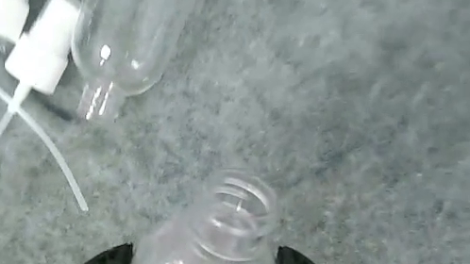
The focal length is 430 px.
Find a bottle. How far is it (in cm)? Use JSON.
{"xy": [136, 7], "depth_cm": 20.1}
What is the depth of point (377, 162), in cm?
22.9
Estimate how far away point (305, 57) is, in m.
0.21
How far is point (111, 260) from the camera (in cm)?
12.4
